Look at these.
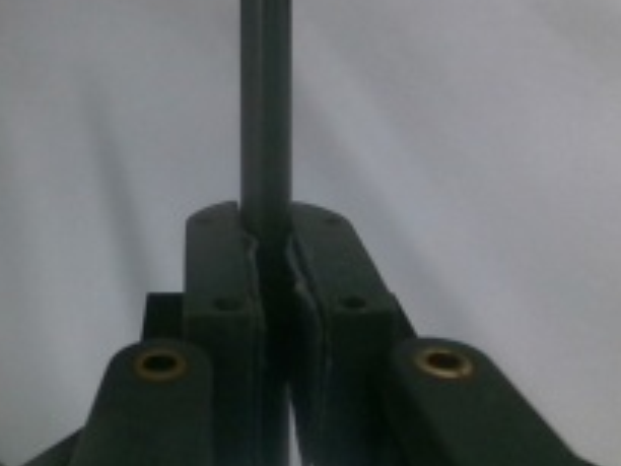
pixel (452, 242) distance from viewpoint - 192 mm.
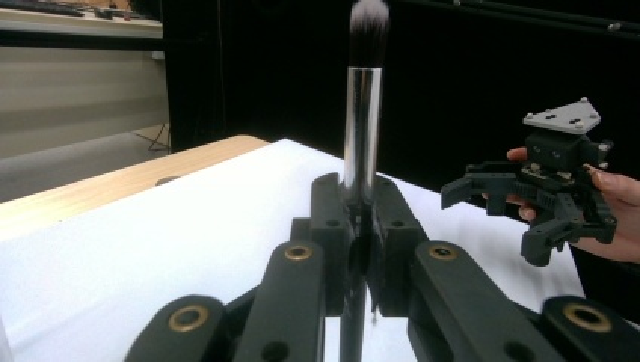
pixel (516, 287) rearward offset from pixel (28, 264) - 93 mm.
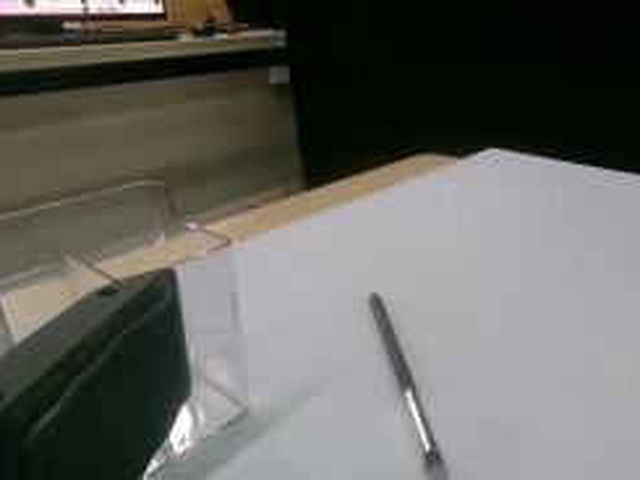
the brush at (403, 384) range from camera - 274 mm.
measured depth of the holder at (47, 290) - 189 mm.
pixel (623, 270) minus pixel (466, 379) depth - 97 mm.
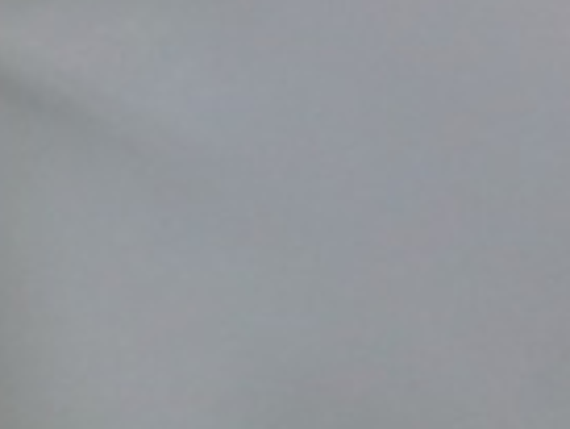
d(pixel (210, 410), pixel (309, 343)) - 27 mm.
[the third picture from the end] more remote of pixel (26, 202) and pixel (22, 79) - Pixel (22, 79).
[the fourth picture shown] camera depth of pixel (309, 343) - 209 mm.
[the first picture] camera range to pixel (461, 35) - 248 mm.
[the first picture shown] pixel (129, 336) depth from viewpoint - 167 mm.
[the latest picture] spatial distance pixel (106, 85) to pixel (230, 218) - 93 mm.
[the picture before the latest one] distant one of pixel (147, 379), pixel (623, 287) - Pixel (623, 287).
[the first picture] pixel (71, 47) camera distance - 235 mm.
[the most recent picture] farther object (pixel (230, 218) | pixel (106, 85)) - Pixel (106, 85).
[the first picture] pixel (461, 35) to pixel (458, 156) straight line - 61 mm.
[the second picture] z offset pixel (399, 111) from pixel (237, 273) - 835 mm.
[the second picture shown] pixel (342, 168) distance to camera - 571 mm.
